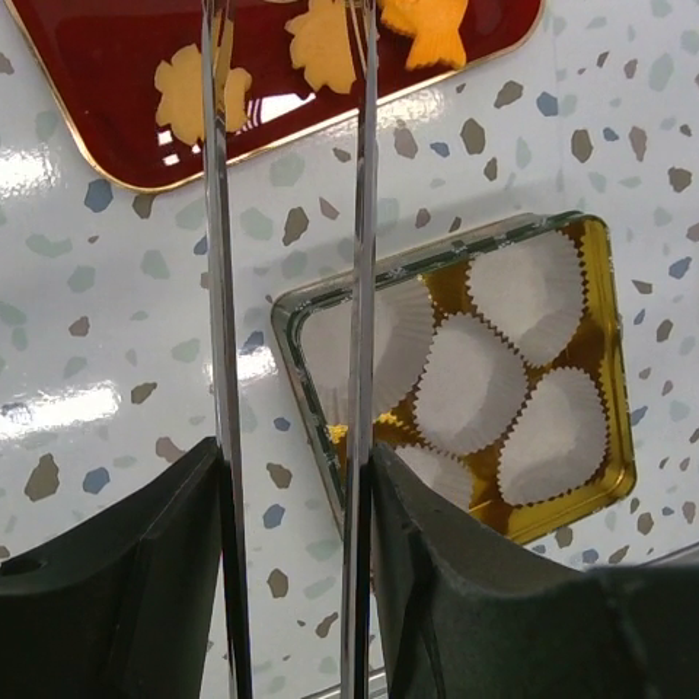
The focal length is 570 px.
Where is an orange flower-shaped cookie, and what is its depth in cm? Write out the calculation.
Position in the image: (319, 50)
Endpoints: (289, 52), (348, 44)
Apparent size = sqrt((348 - 289)**2 + (52 - 44)**2) = 60 px
True size ~ 2.9 cm
Distance = focal length * true size / apparent size = 570 * 2.9 / 60 = 27.6 cm
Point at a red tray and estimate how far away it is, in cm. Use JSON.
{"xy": [99, 50], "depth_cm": 24.9}
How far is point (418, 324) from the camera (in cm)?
29.1
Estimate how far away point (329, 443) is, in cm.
27.5
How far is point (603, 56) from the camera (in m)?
0.32
